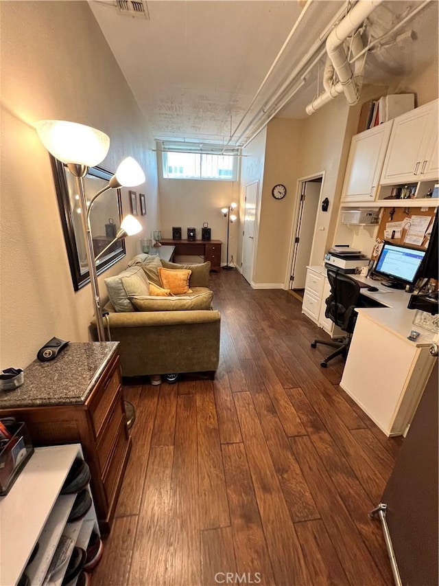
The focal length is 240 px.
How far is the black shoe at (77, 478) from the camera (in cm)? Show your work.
Edge pixels: (82, 458), (66, 495)
Real size across the line of sight ~ 15.7 cm
Size in pixels = sqrt((82 - 66)**2 + (495 - 458)**2) = 40 px
Distance = focal length * real size / size in pixels = 240 * 15.7 / 40 = 94.2 cm
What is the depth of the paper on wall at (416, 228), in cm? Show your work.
Edge pixels: (420, 215), (415, 245)
Real size across the line of sight ~ 29.7 cm
Size in pixels = sqrt((420 - 415)**2 + (245 - 215)**2) = 30 px
Distance = focal length * real size / size in pixels = 240 * 29.7 / 30 = 237.6 cm
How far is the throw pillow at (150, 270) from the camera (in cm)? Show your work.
Edge pixels: (153, 255), (153, 283)
Real size across the line of sight ~ 34.3 cm
Size in pixels = 283 - 255 = 28 px
Distance = focal length * real size / size in pixels = 240 * 34.3 / 28 = 294.0 cm
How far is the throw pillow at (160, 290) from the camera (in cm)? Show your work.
Edge pixels: (148, 285), (171, 295)
Real size across the line of sight ~ 26.4 cm
Size in pixels = sqrt((171 - 148)**2 + (295 - 285)**2) = 25 px
Distance = focal length * real size / size in pixels = 240 * 26.4 / 25 = 253.4 cm
